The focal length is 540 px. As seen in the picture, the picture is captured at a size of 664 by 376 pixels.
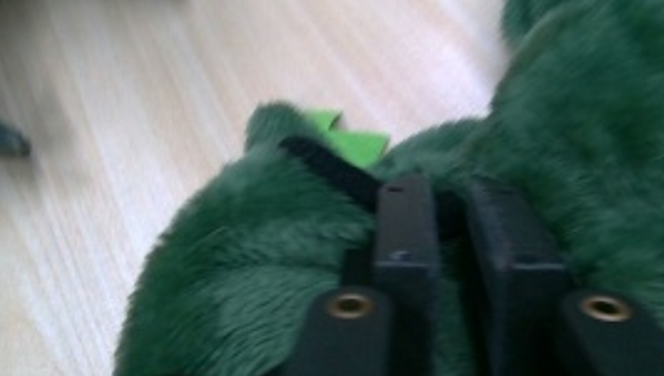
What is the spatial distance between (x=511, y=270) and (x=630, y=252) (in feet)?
0.07

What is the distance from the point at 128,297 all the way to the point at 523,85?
0.12 meters

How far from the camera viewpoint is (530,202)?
0.09 m

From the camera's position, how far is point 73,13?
0.22 metres

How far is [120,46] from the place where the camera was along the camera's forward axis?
0.20m

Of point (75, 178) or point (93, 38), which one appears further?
point (93, 38)

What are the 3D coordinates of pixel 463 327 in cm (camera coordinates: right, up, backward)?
(2.1, -2.2, -8.4)

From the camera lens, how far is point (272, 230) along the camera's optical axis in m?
0.10

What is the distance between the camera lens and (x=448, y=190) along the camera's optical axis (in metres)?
0.10

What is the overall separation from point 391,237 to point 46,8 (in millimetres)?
200

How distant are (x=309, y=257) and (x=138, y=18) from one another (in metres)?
0.15

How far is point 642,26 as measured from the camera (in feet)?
0.29

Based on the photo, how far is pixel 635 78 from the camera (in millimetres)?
84

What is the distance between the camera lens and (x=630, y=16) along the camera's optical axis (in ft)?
0.29

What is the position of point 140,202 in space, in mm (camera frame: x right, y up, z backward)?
(-56, -4, -168)

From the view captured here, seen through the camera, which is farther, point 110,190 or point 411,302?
point 110,190

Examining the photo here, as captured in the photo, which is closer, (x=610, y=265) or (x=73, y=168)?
(x=610, y=265)
